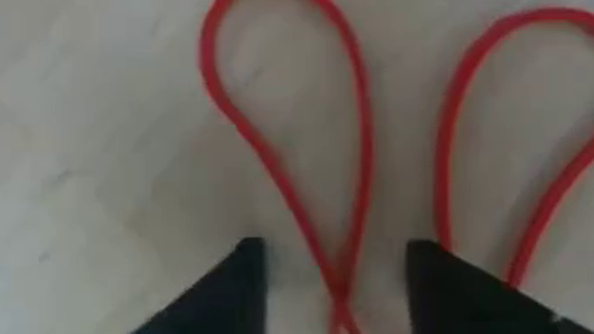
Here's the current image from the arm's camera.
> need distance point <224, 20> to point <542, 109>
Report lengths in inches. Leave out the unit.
2
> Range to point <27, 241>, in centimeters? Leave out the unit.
9
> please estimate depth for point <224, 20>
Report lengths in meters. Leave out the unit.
0.08
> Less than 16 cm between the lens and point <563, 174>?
Yes.
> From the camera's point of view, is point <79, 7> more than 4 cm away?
Yes.
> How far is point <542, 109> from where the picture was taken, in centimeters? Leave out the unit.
8
